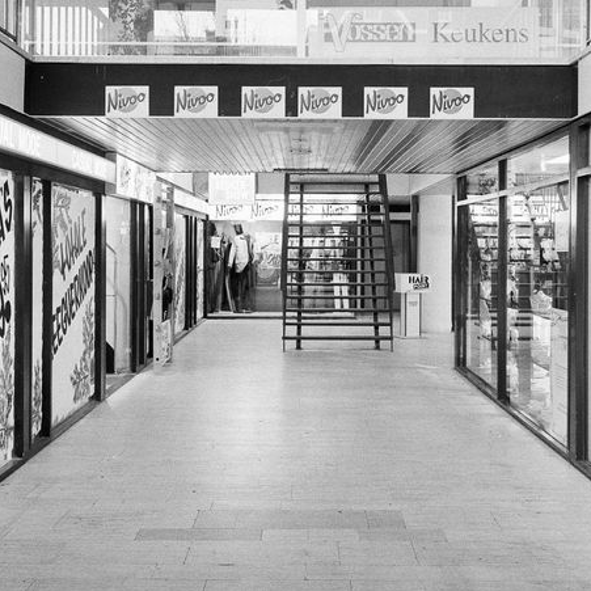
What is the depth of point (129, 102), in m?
6.32
